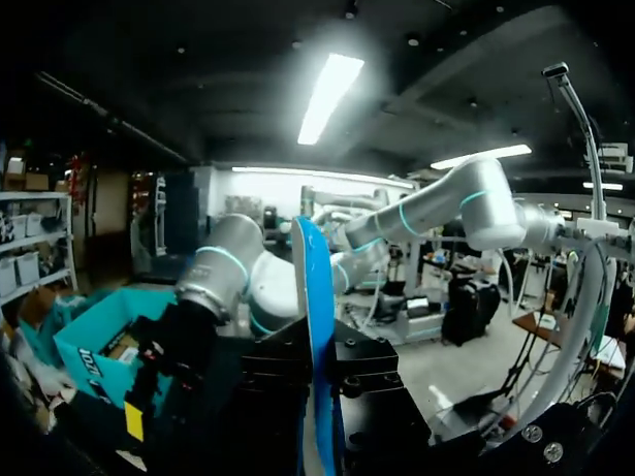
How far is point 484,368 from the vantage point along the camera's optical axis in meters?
1.210

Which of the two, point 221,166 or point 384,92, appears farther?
point 221,166

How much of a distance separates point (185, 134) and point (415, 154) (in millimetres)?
5008

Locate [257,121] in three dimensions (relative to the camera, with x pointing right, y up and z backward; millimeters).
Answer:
(-1091, 2131, -3477)

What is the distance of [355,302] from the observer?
8.916 feet

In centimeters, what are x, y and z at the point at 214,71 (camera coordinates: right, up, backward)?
(-132.8, 214.8, -196.4)

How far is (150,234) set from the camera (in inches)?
115.89

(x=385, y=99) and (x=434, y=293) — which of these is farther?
(x=385, y=99)

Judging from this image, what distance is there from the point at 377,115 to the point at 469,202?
3.193 metres

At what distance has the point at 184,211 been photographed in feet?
5.236

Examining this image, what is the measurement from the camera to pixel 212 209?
15.537 ft

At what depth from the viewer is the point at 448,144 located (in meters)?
3.552

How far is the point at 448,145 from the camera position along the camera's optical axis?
141.76 inches

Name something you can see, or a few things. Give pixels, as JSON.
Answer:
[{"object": "insole", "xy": [314, 297]}]

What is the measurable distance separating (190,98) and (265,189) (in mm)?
2742

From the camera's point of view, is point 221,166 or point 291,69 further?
point 221,166

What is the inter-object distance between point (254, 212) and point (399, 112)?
140.23 inches

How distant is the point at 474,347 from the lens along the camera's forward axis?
1545 millimetres
